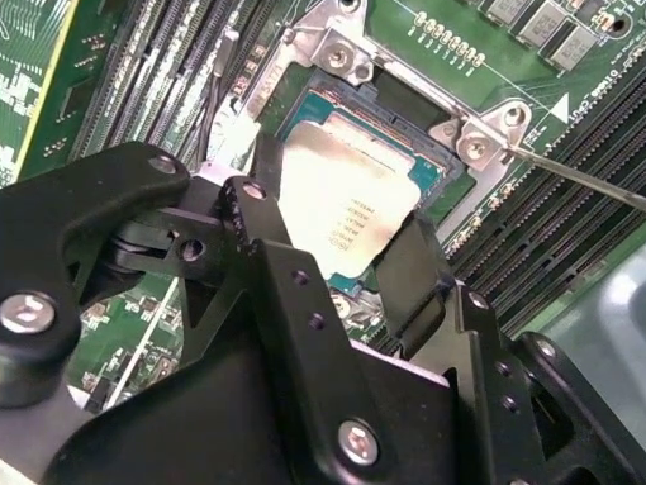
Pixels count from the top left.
Prompt: Need depth of the cpu at (x=348, y=194) from the camera. Answer in millimetres. Just the number.
Response: 147

Prompt: Please tell me whether the point at (x=530, y=313) or the open motherboard socket at (x=340, y=52) is farther from the camera.
Response: point at (x=530, y=313)

Prompt: Less than 300mm between the lens and the point at (x=412, y=104)? Yes or no?
Response: yes

Prompt: Which one is farther, camera-wise: the point at (x=142, y=357) or the point at (x=82, y=67)?
Response: point at (x=142, y=357)

Prompt: Please tell me the depth of the point at (x=573, y=243) as seen from the camera. Answer in millimetres. Just the number.
Response: 162

